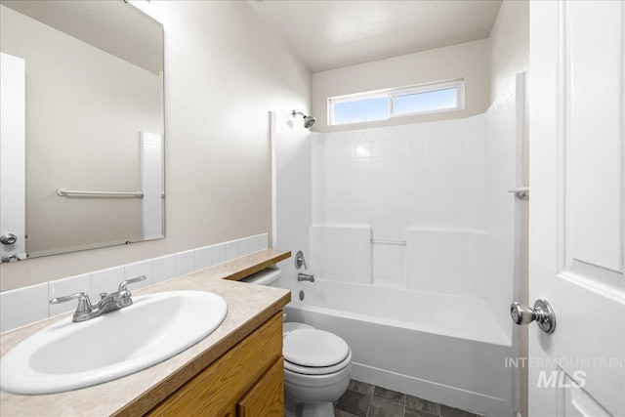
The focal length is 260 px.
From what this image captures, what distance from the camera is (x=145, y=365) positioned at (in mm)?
549

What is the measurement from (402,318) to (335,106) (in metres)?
2.31

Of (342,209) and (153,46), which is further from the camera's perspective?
(342,209)

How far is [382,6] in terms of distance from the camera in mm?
1901

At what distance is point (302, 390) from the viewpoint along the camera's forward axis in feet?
4.31

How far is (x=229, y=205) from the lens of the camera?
1.64 metres

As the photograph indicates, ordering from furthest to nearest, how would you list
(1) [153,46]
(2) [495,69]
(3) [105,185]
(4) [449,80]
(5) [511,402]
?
1. (4) [449,80]
2. (2) [495,69]
3. (5) [511,402]
4. (1) [153,46]
5. (3) [105,185]

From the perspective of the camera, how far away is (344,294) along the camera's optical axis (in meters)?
2.69

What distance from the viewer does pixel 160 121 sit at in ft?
3.95

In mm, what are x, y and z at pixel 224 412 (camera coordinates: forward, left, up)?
(701, 237, -546)

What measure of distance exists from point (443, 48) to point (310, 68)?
1317mm

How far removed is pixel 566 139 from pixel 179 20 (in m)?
1.63

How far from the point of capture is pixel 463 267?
2338mm

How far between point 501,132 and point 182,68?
206 cm

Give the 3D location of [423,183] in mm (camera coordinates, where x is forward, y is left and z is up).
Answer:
(2523, -1068, 245)

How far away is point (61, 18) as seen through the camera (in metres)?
0.89

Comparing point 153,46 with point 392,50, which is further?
point 392,50

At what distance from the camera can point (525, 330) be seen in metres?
1.44

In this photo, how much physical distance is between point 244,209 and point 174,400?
131 centimetres

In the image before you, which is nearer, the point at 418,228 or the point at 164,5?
the point at 164,5

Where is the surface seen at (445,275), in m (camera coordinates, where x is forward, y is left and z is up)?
(2.39, -1.21, -0.61)

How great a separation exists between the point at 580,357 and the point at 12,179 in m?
1.43

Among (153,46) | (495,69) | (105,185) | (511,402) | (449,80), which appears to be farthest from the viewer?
(449,80)
